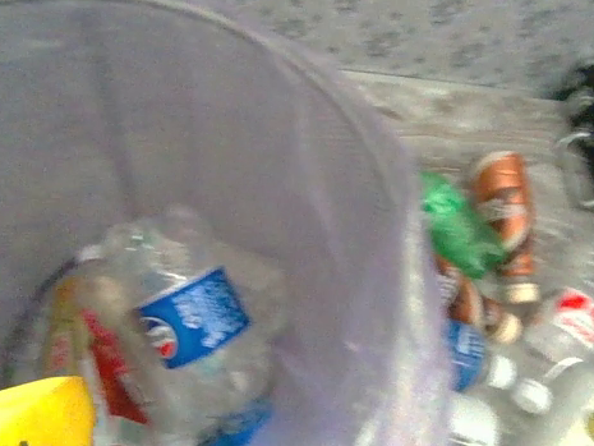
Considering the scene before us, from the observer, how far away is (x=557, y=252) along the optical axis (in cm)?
57.0

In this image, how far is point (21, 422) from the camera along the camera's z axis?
0.078 meters

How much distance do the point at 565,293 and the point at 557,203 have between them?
15.8 centimetres

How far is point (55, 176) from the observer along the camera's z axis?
0.343 meters

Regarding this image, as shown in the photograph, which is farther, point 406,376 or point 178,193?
point 178,193

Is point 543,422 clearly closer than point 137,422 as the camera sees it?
No

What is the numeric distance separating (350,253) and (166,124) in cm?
15.2

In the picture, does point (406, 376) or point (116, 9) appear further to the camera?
point (116, 9)

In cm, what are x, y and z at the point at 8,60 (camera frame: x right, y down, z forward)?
(-13.7, -7.7, 24.5)

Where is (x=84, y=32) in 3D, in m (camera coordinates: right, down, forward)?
(-0.103, -0.093, 0.250)

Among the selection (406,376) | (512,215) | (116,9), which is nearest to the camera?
(406,376)

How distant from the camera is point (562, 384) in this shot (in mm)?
458

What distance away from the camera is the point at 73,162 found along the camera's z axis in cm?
34.2

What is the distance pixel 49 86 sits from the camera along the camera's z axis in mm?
272

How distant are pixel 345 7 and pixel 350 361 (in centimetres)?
45.6

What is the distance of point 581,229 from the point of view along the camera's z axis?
589 millimetres

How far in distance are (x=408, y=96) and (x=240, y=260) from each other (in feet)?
1.171

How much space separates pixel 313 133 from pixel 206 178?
0.454 feet

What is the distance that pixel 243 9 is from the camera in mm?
551

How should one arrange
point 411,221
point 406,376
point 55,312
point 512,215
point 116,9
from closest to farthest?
point 406,376
point 411,221
point 116,9
point 55,312
point 512,215

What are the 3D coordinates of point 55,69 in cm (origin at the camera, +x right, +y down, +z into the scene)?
(-12.4, -7.9, 26.5)

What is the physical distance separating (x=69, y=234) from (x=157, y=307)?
159 millimetres

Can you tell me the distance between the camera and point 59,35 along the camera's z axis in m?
0.247
